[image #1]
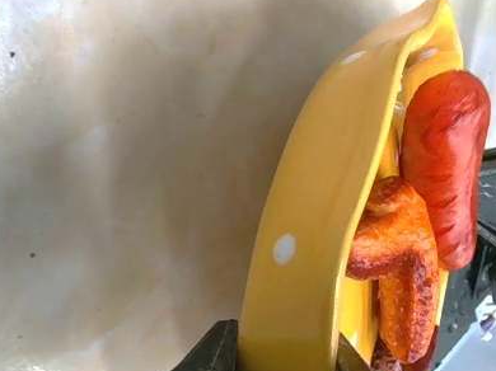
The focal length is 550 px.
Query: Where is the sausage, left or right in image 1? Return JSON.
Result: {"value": "right"}
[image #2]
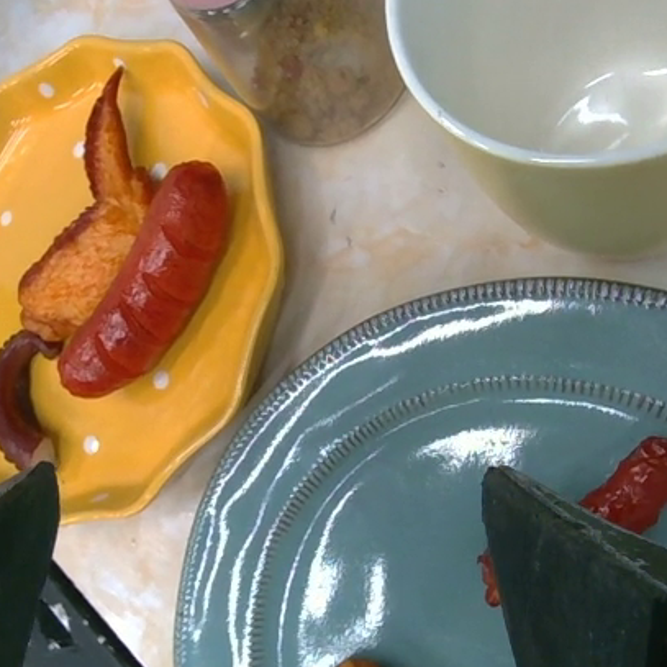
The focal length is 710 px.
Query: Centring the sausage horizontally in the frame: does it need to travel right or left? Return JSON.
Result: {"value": "right"}
